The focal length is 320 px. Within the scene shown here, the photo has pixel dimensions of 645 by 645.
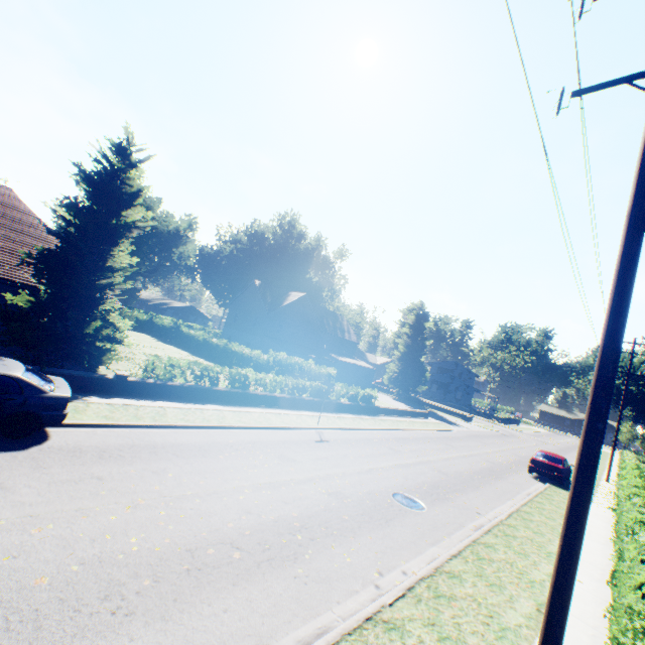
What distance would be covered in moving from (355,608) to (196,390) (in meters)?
12.3

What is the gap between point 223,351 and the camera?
3303 cm

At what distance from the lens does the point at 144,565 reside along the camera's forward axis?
5.26 m

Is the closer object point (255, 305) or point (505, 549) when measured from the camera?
point (505, 549)

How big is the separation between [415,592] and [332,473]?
17.9 ft

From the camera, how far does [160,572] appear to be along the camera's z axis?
205 inches

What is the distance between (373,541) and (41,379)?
31.5ft

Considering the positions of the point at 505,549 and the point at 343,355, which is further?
the point at 343,355

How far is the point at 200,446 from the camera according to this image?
34.9ft

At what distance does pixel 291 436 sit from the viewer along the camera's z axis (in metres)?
14.6

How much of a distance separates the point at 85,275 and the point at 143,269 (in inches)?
2681

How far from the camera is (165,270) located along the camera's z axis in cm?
7912

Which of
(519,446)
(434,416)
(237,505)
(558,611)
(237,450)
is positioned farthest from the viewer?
(434,416)

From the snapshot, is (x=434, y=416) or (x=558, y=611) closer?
(x=558, y=611)

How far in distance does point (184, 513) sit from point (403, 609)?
4.66 metres

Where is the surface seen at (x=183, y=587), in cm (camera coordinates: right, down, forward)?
(-218, 416, 507)

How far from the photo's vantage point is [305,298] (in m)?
47.1

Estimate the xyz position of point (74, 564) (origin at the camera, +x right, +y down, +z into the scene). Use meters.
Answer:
(-3.79, 3.70, 4.92)

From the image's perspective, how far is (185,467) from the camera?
8984mm

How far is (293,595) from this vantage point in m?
5.54

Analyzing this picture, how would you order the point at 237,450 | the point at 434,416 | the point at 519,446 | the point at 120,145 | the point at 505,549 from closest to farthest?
the point at 505,549 → the point at 237,450 → the point at 120,145 → the point at 519,446 → the point at 434,416

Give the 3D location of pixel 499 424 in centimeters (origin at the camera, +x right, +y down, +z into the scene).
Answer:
(2914, 1685, 5312)

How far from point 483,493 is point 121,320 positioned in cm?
1720
